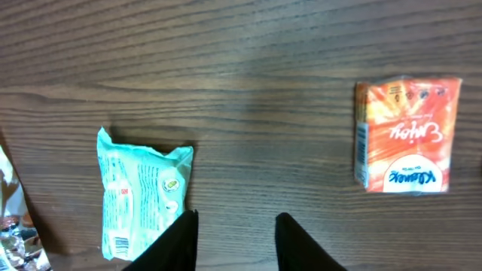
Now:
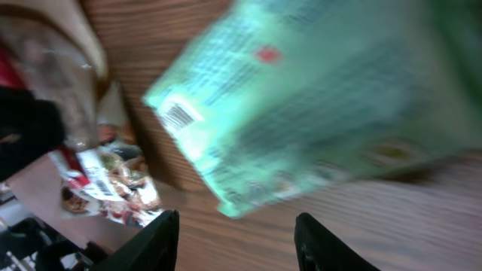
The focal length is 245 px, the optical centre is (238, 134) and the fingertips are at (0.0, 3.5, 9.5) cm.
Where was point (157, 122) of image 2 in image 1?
[52, 209]
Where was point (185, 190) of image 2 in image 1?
[71, 254]
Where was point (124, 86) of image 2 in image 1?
[26, 187]
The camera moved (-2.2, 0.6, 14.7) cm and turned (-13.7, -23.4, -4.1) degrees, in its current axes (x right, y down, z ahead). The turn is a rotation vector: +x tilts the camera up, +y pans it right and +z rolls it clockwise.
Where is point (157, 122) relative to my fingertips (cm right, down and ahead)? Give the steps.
In image 1: (52, 209)
Lens distortion: small
Without the rotation = (52, 209) rotated by (13.7, 23.4, 4.1) degrees = (179, 133)
Disparity in x = 179 − 157 = 22 px
Pixels from centre = 179 − 238 = -59 px
Depth = (focal length × move right − pixels from centre × move ahead) ÷ disparity = (245 × (-2.2) − (-59) × 14.7) ÷ 22 = (-539 − (-867.3)) ÷ 22 = 328.3 ÷ 22 = 14.9 cm
Right of the camera = (x − centre x) × depth ÷ focal length = (157 − 238) × 14.9 ÷ 245 = -4.9 cm
Down from the camera = (y − centre y) × depth ÷ focal length = (122 − 134) × 14.9 ÷ 245 = -0.7 cm
Offset = (right, down, depth) − fingertips = (-4.9, -0.7, 14.9) − (0.0, 3.5, 9.5) = (-4.9, -4.2, 5.4) cm
Between the fingers? no
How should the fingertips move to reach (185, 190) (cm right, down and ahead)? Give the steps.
In image 1: (71, 254)
Lens distortion: small
Without the rotation = (71, 254) rotated by (13.7, 23.4, 4.1) degrees = (193, 169)
Disparity in y = 169 − 190 = -21 px
Pixels from centre = 169 − 134 = 35 px
Depth = (focal length × move down − pixels from centre × move ahead) ÷ disparity = (245 × 0.6 − 35 × 14.7) ÷ (-21) = (147 − 514.5) ÷ (-21) = -367.5 ÷ (-21) = 17.5 cm
Right of the camera = (x − centre x) × depth ÷ focal length = (185 − 238) × 17.5 ÷ 245 = -3.8 cm
Down from the camera = (y − centre y) × depth ÷ focal length = (190 − 134) × 17.5 ÷ 245 = 4.0 cm
Offset = (right, down, depth) − fingertips = (-3.8, 4.0, 17.5) − (0.0, 3.5, 9.5) = (-3.8, 0.5, 8.0) cm
Between the fingers? no
